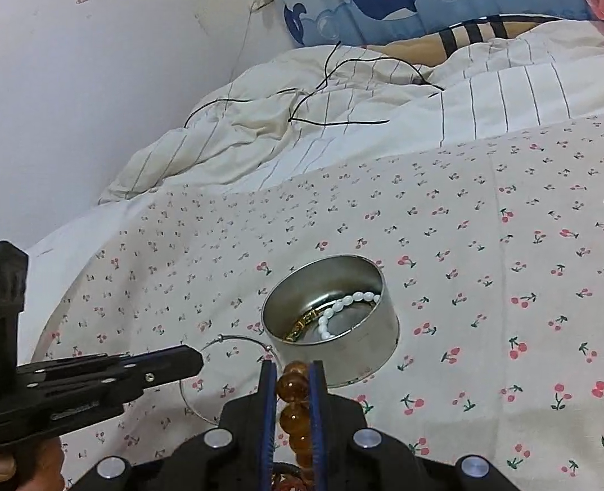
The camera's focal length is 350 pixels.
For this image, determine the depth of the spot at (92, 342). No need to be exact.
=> 15 inches from the camera.
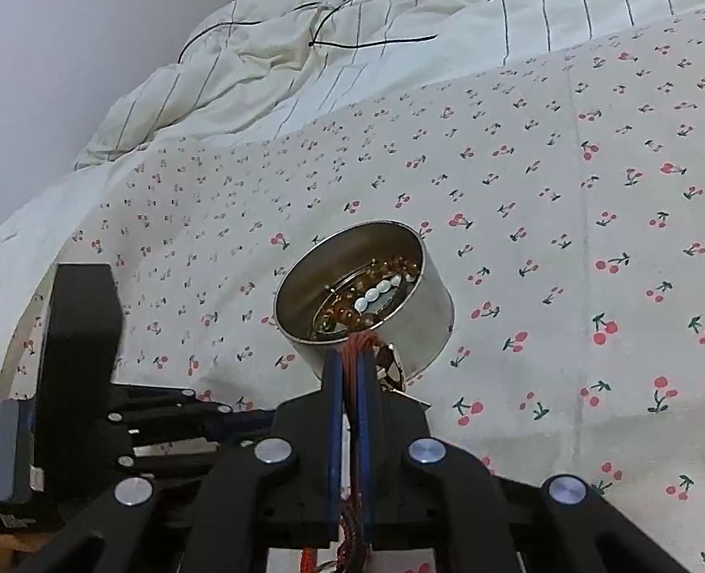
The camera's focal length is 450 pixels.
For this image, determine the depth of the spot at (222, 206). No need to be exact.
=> 20 inches from the camera.
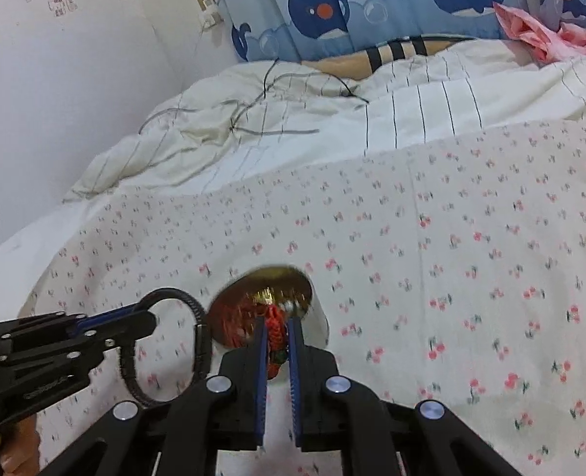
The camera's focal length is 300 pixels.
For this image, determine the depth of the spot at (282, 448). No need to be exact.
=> 7 inches from the camera.
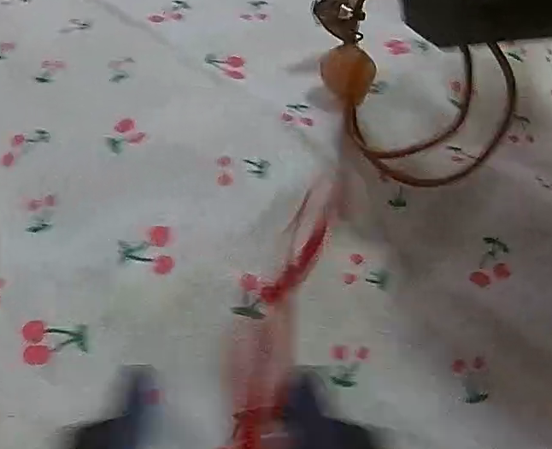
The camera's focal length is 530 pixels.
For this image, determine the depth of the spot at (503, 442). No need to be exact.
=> 4 inches from the camera.
